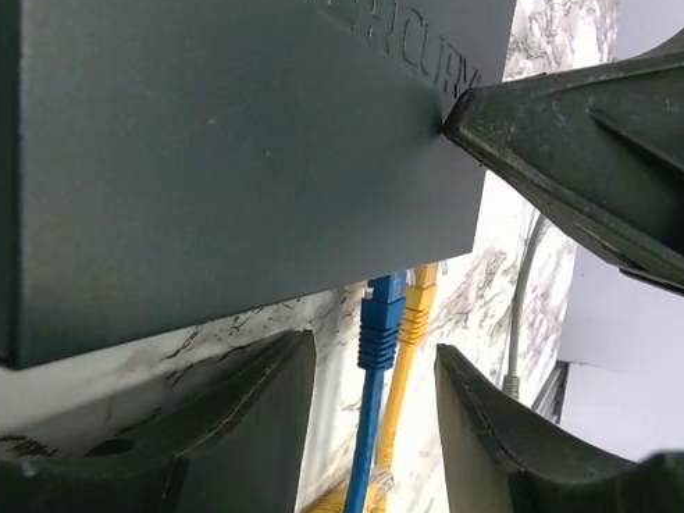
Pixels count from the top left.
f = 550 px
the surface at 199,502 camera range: 6.5 centimeters
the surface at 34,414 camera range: 9.1 centimeters
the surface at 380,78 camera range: 10.5 centimeters
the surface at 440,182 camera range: 14.7 centimeters
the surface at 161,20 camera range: 5.8 centimeters
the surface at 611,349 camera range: 64.1 centimeters
